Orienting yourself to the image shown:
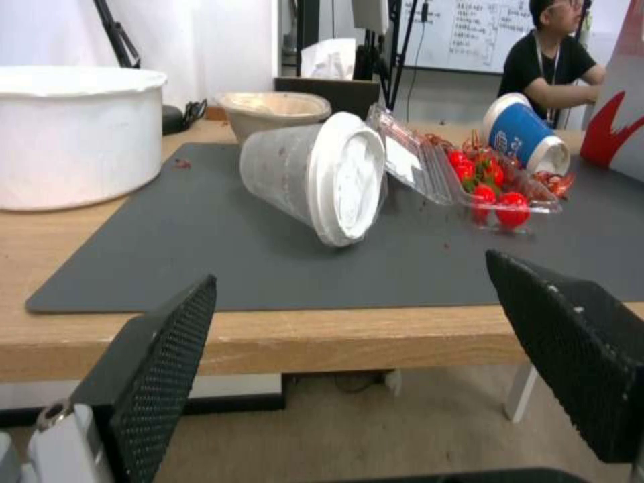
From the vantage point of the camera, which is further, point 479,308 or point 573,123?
point 573,123

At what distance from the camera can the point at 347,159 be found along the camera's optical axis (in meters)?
0.266

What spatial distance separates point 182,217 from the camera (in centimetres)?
33.6

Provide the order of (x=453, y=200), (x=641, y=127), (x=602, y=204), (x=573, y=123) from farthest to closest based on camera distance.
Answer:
1. (x=573, y=123)
2. (x=641, y=127)
3. (x=602, y=204)
4. (x=453, y=200)

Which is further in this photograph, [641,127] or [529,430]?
[529,430]

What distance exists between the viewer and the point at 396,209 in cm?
37.6

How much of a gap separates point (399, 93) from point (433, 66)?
1.101 ft

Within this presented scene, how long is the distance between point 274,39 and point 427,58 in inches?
81.24

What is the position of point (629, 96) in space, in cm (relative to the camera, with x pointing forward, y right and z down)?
(53.0, 50.7, -18.5)

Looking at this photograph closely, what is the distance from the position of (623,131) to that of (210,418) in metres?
1.154

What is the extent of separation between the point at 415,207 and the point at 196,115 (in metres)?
0.528

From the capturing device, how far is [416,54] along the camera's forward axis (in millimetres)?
2407

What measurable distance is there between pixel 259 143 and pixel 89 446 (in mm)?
295

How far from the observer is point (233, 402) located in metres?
1.089

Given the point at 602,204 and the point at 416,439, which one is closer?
the point at 602,204

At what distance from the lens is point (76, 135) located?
0.308 meters

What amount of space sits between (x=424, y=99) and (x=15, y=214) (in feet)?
9.344

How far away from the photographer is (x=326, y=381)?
121.4 cm

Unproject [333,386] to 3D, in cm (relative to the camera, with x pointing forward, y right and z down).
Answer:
(119.6, 4.9, 38.3)

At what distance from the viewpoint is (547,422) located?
1132 millimetres

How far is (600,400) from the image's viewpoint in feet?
0.232

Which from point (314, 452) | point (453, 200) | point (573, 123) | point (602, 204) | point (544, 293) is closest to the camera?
point (544, 293)

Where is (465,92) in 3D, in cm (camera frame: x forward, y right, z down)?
(276.4, 123.9, -98.4)
